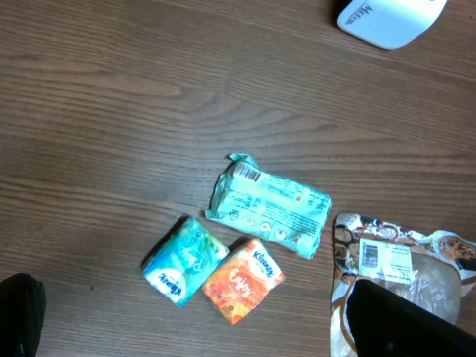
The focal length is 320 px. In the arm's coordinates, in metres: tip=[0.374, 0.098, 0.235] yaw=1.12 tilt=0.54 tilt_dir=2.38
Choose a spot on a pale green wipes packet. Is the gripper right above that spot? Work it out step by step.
Pale green wipes packet: pixel (265, 204)
Spot straight below the gripper: (148, 224)
Offset right in the image ≈ 0.116 m
Offset up in the image ≈ 0.022 m
Image right, in the arm's axes = (cos(yaw), sin(yaw)) = (cos(1.12), sin(1.12)) = (0.436, 0.900)
Image up, in the arm's axes = (-sin(yaw), cos(yaw)) = (-0.900, 0.436)
Move = offset right × image right + offset up × image up = 0.116 × (0.436, 0.900) + 0.022 × (-0.900, 0.436) = (0.031, 0.114) m
Target = tip + move = (0.374, 0.098) + (0.031, 0.114) = (0.405, 0.212) m
Distance to move = √(0.031² + 0.114²) = 0.118 m
Lined up (within 0.02 m)? 0.118 ≥ 0.02, so no
